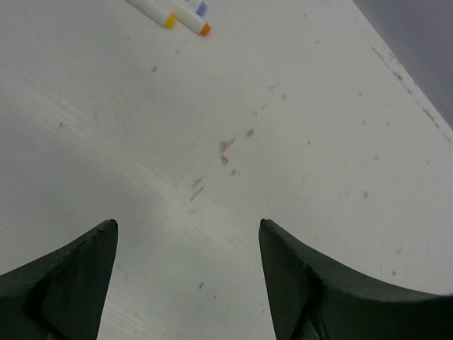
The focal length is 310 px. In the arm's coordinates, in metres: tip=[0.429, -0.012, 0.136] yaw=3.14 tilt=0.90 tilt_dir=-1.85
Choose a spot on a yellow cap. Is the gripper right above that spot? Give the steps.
Yellow cap: pixel (170, 21)
Going straight down, the gripper lands at: (151, 205)
Gap right in the image ≈ 0.014 m
Gap up in the image ≈ 0.160 m
Image right, in the arm's axes = (cos(yaw), sin(yaw)) = (cos(3.14), sin(3.14)) = (-1.000, 0.002)
Image up, in the arm's axes = (-sin(yaw), cos(yaw)) = (-0.002, -1.000)
Move = gap right × image right + gap up × image up = 0.014 × (-1.000, 0.002) + 0.160 × (-0.002, -1.000) = (-0.014, -0.160) m
New position = tip + move = (0.429, -0.012) + (-0.014, -0.160) = (0.415, -0.172) m
Length of the move = √((-0.014)² + (-0.160)²) = 0.161 m
Lined up (within 0.02 m)? 0.161 ≥ 0.02, so no
